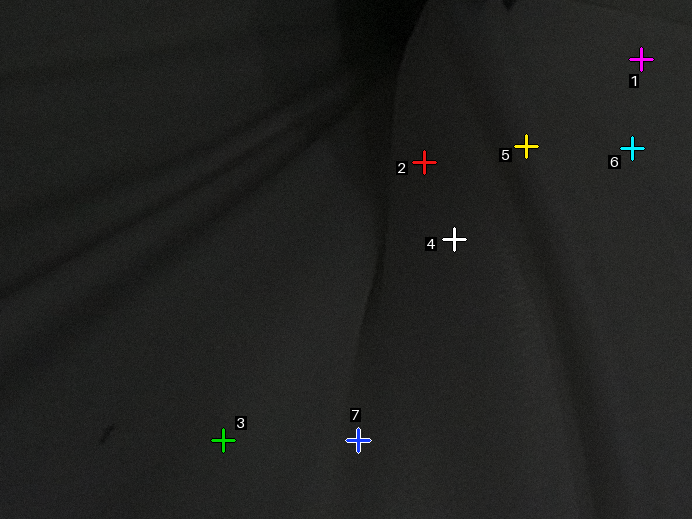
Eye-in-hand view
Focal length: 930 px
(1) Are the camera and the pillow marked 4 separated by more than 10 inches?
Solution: nope
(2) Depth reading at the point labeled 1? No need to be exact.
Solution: 6 inches
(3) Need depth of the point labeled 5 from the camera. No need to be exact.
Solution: 5 inches
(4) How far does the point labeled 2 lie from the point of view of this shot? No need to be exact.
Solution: 5 inches
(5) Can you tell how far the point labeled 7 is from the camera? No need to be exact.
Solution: 5 inches
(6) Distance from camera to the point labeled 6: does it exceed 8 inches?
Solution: nope
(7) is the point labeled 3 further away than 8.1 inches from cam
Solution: nope
